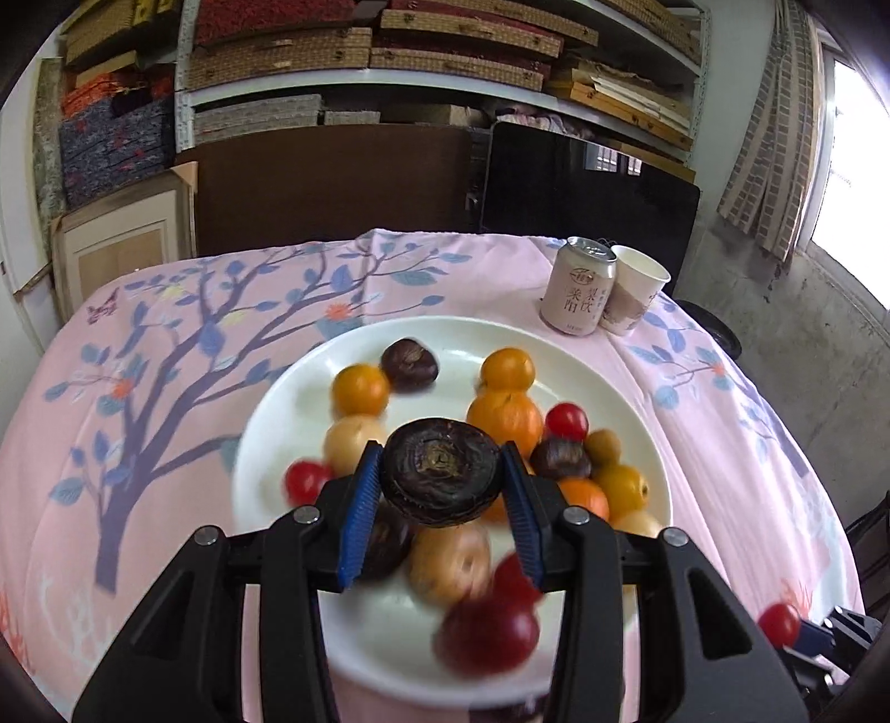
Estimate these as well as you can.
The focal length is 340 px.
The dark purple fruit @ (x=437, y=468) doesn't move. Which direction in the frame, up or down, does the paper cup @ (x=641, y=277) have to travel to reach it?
Down
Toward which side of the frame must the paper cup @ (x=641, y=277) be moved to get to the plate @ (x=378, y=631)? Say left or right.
Left
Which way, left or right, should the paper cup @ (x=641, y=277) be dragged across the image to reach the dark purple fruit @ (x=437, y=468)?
Left
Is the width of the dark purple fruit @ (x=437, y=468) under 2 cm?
No
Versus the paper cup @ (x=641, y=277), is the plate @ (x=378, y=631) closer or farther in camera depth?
Closer
